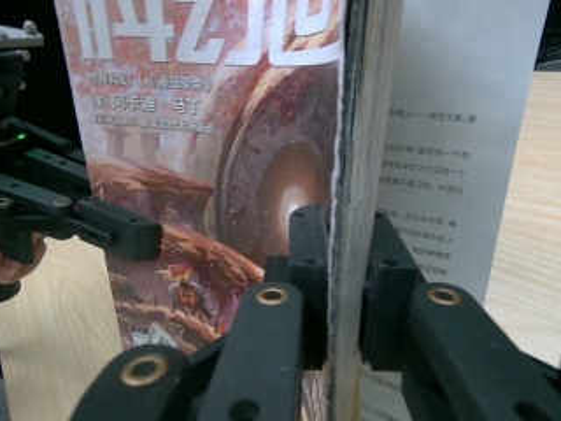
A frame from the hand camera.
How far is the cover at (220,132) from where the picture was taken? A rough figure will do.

0.15 meters

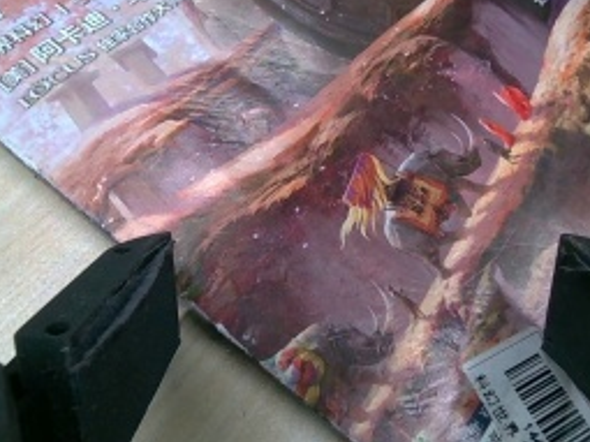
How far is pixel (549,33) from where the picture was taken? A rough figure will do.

0.14 meters

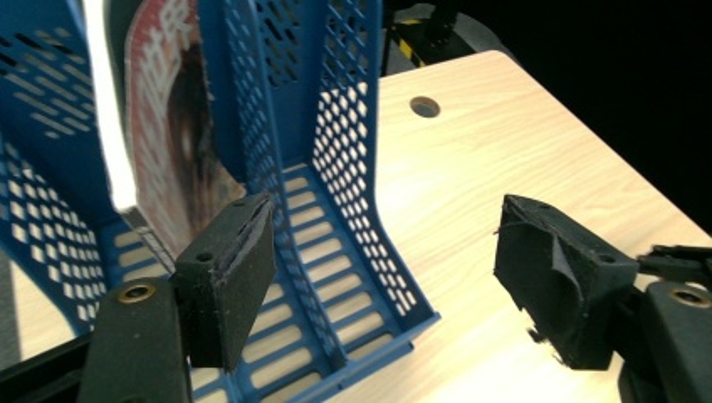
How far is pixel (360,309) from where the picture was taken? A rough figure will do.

0.39 meters

